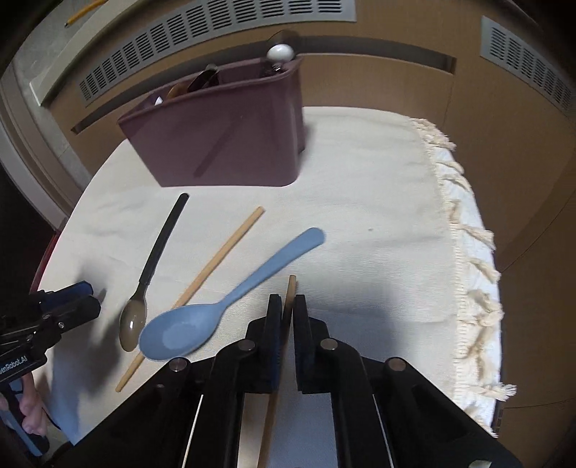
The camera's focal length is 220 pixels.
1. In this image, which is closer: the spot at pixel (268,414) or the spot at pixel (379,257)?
the spot at pixel (268,414)
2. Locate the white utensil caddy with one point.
not in the image
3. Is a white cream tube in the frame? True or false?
false
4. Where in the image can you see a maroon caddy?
(230,140)
